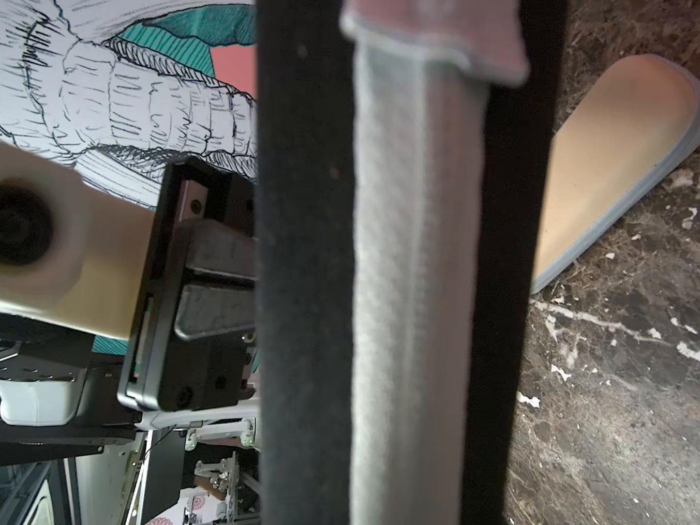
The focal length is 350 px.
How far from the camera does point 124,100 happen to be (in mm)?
563

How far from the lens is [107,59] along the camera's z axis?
542 millimetres

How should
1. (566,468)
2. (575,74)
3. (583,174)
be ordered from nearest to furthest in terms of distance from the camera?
(583,174) → (566,468) → (575,74)

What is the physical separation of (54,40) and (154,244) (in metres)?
0.547

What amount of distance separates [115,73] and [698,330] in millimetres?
715

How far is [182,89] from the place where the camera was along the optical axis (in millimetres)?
577

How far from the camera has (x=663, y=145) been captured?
0.196 meters

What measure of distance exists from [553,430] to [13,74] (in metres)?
0.766

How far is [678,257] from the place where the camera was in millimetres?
206

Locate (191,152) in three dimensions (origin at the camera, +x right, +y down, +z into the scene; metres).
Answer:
(-0.261, -0.168, 0.612)

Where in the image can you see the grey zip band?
(414, 288)

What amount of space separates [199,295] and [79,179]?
0.053 m

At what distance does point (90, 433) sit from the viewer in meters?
0.398

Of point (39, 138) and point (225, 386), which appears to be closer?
point (225, 386)

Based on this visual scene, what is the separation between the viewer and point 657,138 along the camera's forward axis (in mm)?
196

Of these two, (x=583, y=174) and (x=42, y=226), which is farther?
(x=583, y=174)

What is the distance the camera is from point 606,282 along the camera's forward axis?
0.810 ft

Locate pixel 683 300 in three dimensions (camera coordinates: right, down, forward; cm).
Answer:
(20.8, 2.2, 20.0)
